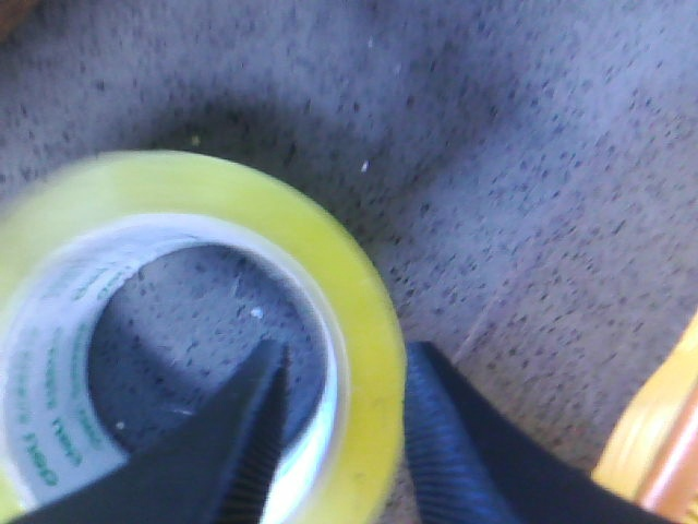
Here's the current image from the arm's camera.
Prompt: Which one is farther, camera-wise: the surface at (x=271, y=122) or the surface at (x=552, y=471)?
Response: surface at (x=271, y=122)

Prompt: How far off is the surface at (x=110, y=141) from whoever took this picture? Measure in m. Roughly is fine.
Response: 0.18

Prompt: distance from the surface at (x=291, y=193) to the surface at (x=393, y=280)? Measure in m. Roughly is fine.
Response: 0.07

